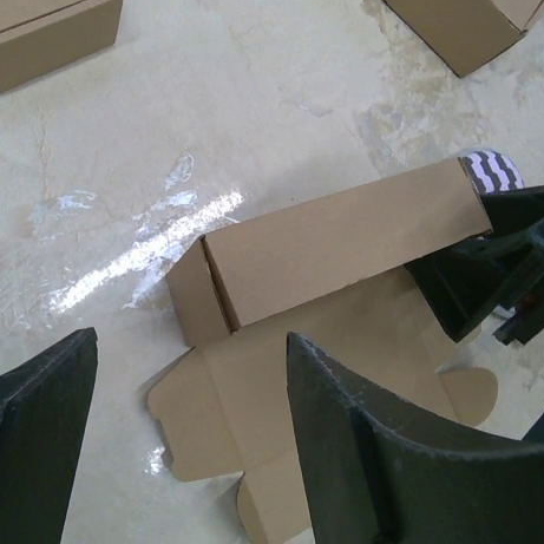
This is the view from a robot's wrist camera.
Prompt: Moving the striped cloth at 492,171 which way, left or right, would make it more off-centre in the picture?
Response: right

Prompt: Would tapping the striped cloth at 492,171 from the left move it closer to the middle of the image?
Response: no

